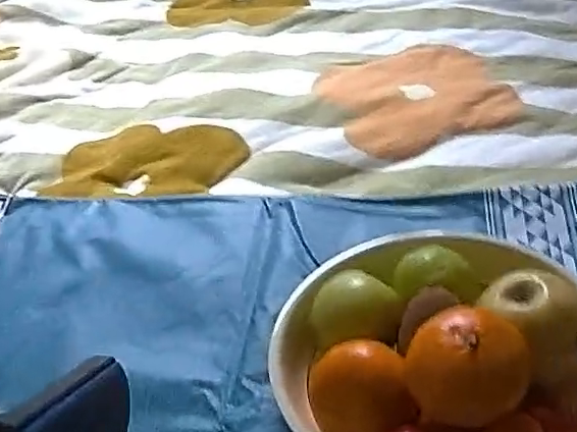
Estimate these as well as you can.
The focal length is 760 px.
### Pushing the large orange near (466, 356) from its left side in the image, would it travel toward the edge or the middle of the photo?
the edge

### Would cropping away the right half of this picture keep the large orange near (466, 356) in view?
no

